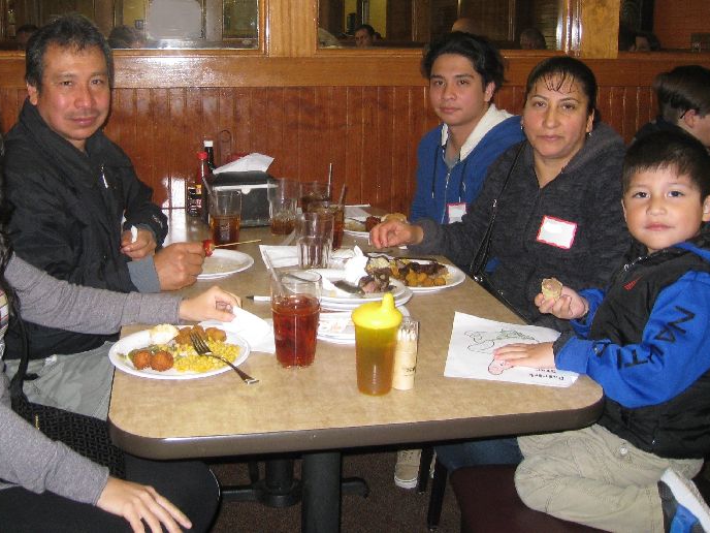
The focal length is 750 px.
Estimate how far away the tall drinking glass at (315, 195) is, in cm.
303.3
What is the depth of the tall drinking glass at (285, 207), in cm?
294.9
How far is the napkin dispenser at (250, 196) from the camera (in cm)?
307.4
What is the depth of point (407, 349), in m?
1.418
